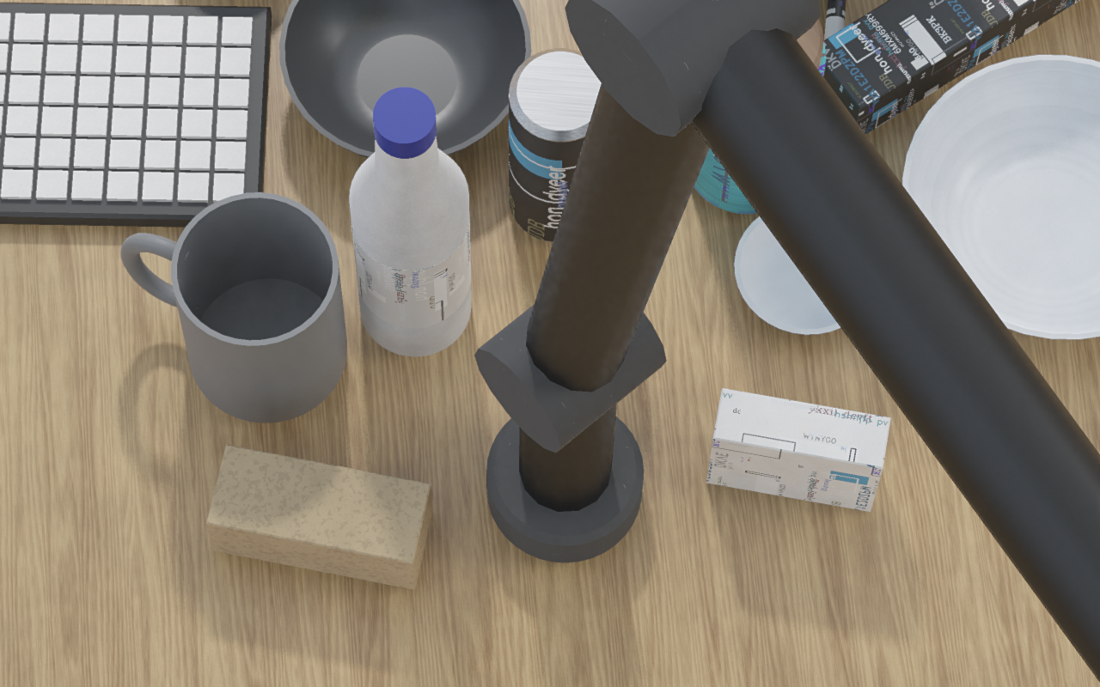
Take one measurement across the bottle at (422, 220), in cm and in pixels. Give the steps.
Physical size ≈ 5.9 cm
Endpoints: (352, 224), (469, 219)
Size in pixels = sqrt((469 - 352)^2 + (224 - 219)^2) = 117 px
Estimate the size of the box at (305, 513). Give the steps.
Physical size ≈ 11.1 cm
Endpoints: (213, 496), (426, 537)
Size in pixels = sqrt((426 - 213)^2 + (537 - 496)^2) = 217 px
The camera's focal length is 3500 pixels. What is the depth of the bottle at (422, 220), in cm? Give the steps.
Distance from the camera = focal length * physical size / size in pixels = 3500 * 5.9 / 117 = 176.5 cm
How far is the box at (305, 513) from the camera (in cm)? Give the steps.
Distance from the camera = focal length * physical size / size in pixels = 3500 * 11.1 / 217 = 179.0 cm
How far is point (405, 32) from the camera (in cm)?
193.9
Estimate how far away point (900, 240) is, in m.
1.229
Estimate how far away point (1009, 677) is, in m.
1.806
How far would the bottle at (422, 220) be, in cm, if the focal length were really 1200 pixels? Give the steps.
Distance from the camera = focal length * physical size / size in pixels = 1200 * 5.9 / 117 = 60.5 cm
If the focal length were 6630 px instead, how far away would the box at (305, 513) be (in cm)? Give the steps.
Distance from the camera = focal length * physical size / size in pixels = 6630 * 11.1 / 217 = 339.1 cm
